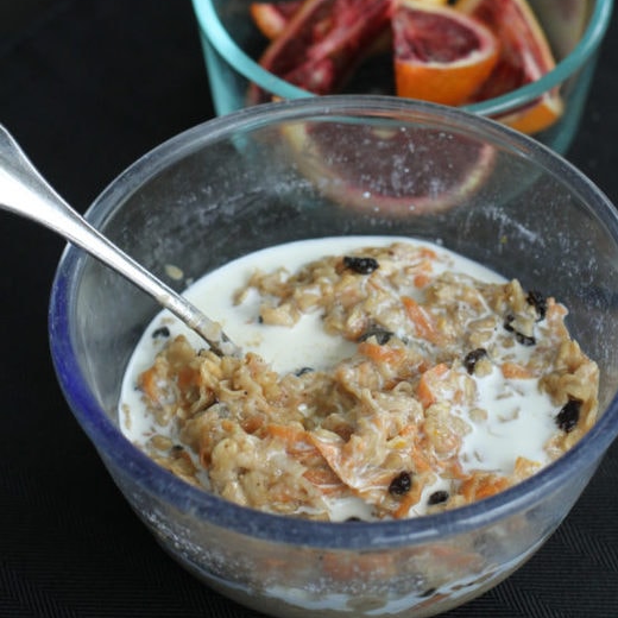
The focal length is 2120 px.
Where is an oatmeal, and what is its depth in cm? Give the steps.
Position in the image: (363, 384)
Edge pixels: (124, 395), (594, 373)
Size in pixels = √((594 - 124)² + (395 - 373)²) = 471 px
Physical size ≈ 12.1 cm
Depth = focal length · physical size / size in pixels = 2120 · 12.1 / 471 = 54.5 cm
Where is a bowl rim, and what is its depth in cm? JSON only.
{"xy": [377, 528], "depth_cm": 48.0}
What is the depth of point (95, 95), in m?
0.69
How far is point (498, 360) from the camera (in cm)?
55.5
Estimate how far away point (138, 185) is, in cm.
57.3
